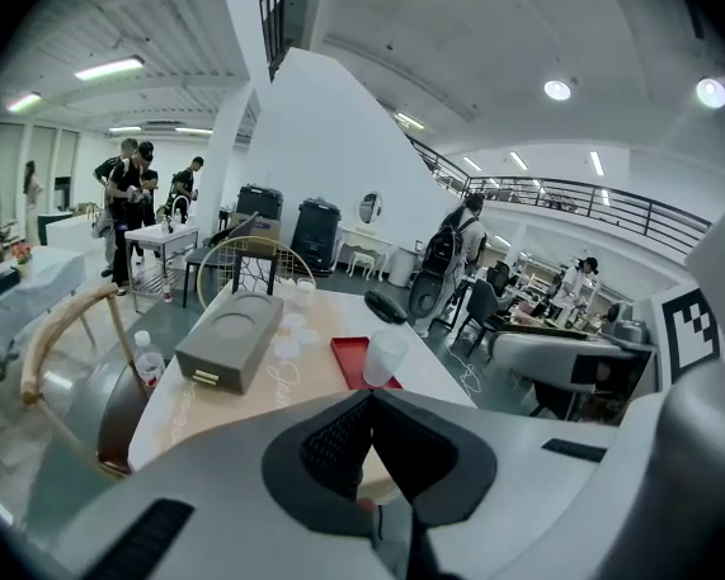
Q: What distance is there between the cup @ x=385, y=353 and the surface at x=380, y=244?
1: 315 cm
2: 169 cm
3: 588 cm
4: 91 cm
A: 1: 315 cm
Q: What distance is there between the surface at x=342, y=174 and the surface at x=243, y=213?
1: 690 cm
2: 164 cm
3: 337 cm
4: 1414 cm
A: 2: 164 cm
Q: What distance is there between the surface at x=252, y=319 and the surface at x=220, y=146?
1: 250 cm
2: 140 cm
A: 1: 250 cm
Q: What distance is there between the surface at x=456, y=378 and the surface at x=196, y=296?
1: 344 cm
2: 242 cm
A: 2: 242 cm
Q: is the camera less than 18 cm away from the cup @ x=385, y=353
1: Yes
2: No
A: 2: No
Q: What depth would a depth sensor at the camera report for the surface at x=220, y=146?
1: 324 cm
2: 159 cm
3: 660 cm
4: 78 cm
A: 2: 159 cm
